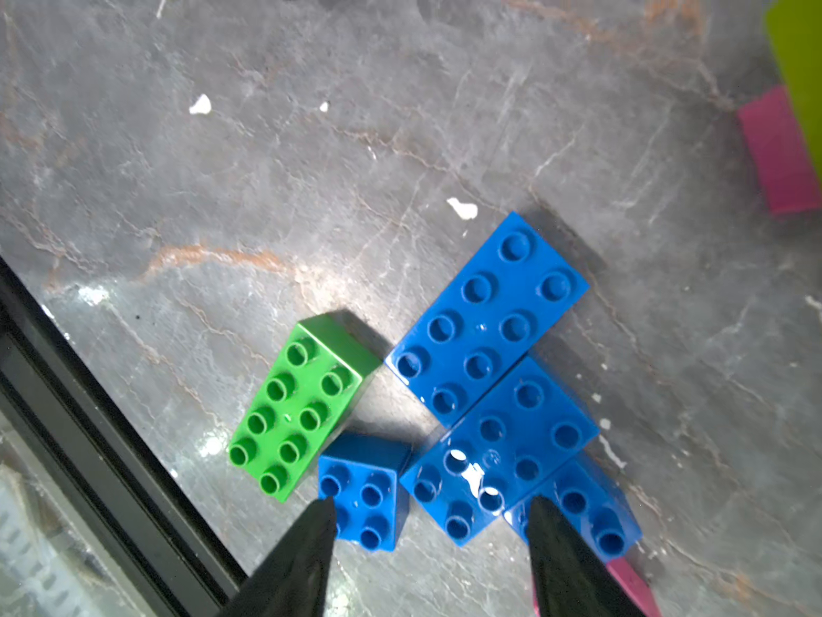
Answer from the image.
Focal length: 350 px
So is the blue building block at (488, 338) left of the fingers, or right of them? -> I'd say right.
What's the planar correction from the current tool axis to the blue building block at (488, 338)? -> It's 1.7 cm to the right and 3.1 cm up.
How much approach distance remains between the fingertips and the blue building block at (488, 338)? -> 3.6 cm ahead.
